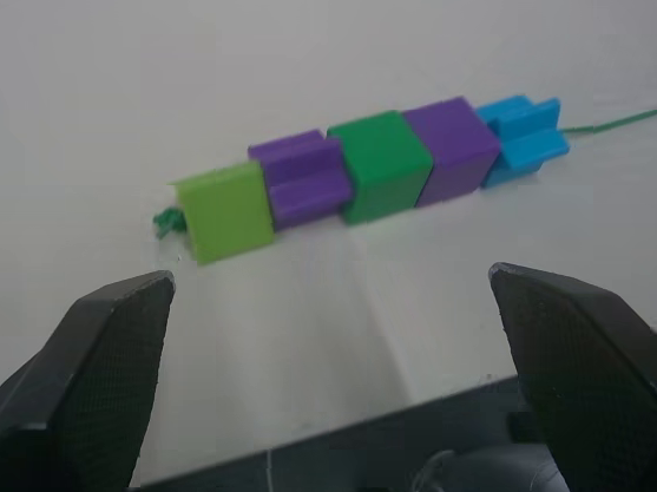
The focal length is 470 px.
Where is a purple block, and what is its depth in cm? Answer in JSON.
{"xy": [465, 148], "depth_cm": 19.3}
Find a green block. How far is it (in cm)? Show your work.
Position in the image: (389, 164)
Endpoints: (368, 116), (394, 211)
Span in the image = √((394 - 368)² + (211 - 116)²) = 98 px
Physical span ≈ 4.2 cm
Distance = focal length · physical span / span in the image = 470 · 4.2 / 98 = 20.1 cm
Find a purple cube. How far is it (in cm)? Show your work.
Position in the image: (308, 183)
Endpoints: (291, 137), (315, 219)
Span in the image = √((315 - 291)² + (219 - 137)²) = 85 px
Physical span ≈ 3.5 cm
Distance = focal length · physical span / span in the image = 470 · 3.5 / 85 = 19.4 cm
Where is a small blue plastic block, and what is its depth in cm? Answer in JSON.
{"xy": [523, 124], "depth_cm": 20.0}
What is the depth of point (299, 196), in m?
0.19
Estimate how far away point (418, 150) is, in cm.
19.1
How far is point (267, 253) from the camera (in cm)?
19.9
